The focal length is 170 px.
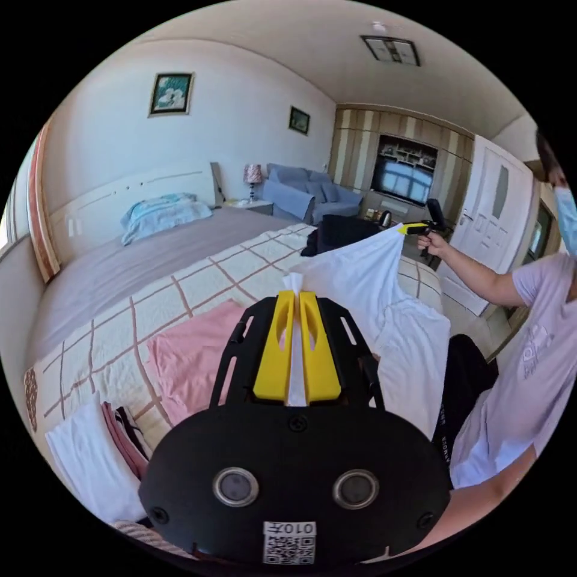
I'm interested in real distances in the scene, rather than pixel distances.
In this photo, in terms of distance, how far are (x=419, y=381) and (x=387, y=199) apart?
3421 mm

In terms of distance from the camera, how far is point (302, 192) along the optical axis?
1.584m

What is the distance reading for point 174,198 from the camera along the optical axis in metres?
1.107

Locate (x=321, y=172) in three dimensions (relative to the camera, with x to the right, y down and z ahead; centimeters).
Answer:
(60.9, -241.2, 278.4)

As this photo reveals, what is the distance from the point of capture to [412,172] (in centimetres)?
207.5

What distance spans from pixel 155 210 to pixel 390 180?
11.773 ft

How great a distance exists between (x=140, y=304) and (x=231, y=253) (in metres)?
0.415

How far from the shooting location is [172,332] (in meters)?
0.309

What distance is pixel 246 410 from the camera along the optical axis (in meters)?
0.050

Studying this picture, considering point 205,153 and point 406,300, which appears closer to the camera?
point 406,300

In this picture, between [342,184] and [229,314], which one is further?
[342,184]

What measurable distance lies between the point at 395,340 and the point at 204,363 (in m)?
0.447

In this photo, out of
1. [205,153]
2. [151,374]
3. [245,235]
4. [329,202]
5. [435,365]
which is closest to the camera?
[151,374]

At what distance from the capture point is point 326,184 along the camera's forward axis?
2520 millimetres

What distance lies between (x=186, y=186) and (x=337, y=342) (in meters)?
1.881

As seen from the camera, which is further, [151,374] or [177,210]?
[177,210]

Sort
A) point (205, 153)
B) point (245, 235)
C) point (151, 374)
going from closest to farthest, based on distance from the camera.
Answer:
point (151, 374) → point (245, 235) → point (205, 153)

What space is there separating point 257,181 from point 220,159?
1.660 feet

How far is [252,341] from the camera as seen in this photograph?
0.269 ft

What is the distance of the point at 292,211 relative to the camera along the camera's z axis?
1.783 metres

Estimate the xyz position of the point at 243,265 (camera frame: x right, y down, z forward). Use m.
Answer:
(-0.178, -0.108, 0.617)

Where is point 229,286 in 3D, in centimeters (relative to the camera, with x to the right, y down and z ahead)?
(-19.1, -2.4, 51.4)

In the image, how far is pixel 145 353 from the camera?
0.960ft
